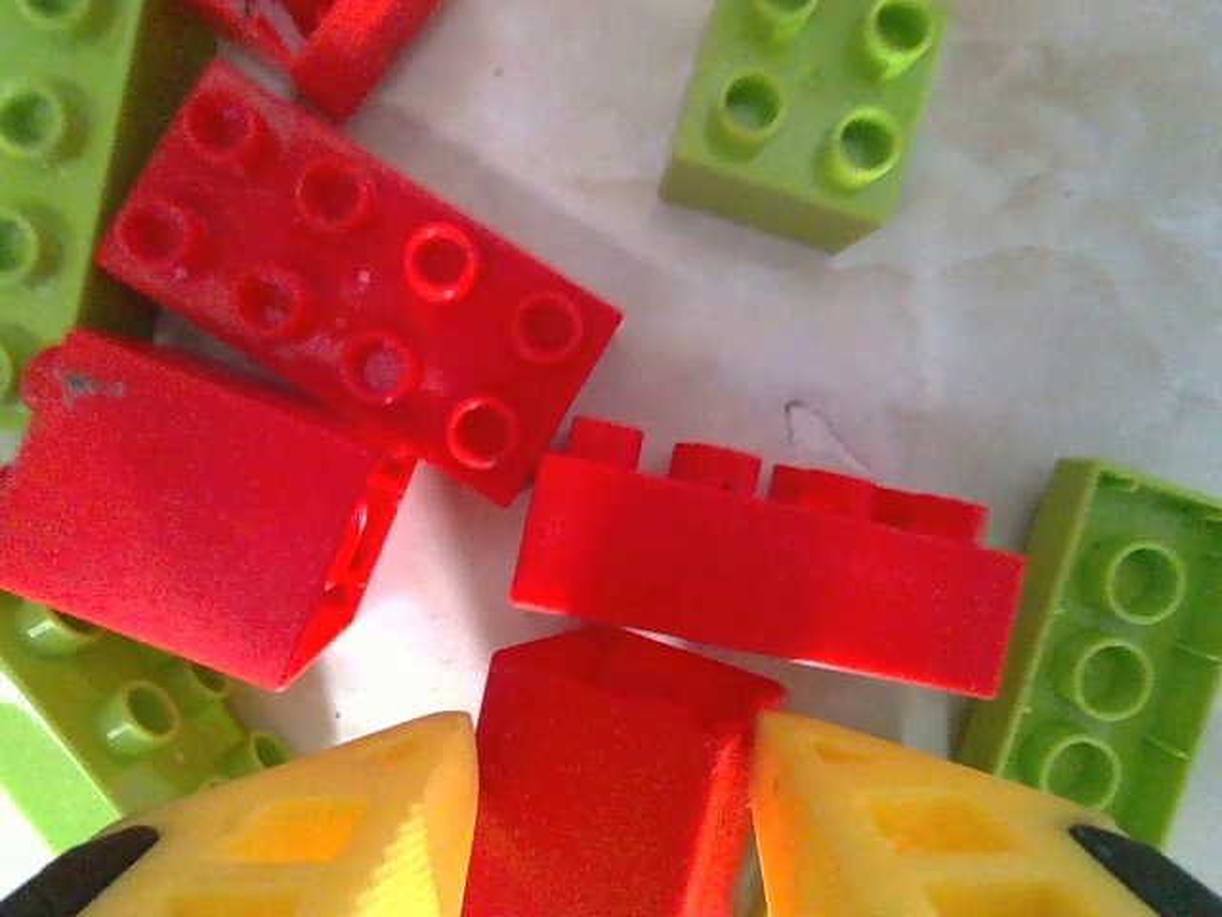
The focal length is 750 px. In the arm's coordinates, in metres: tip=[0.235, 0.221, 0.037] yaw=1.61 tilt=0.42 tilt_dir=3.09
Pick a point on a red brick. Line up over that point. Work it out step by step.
Red brick: at (606, 744)
Going straight down, the gripper lands at: (616, 750)
Offset right in the image ≈ -0.002 m
Offset up in the image ≈ 0.002 m
Image right, in the arm's axes = (cos(yaw), sin(yaw)) = (cos(1.61), sin(1.61)) = (-0.039, 0.999)
Image up, in the arm's axes = (-sin(yaw), cos(yaw)) = (-0.999, -0.039)
Move = offset right × image right + offset up × image up = -0.002 × (-0.039, 0.999) + 0.002 × (-0.999, -0.039) = (-0.002, -0.002) m
Goal = tip + move = (0.235, 0.221) + (-0.002, -0.002) = (0.233, 0.219) m
Distance to move = √((-0.002)² + (-0.002)²) = 0.003 m
Lined up already (within 0.02 m)? 0.003 < 0.02, so yes
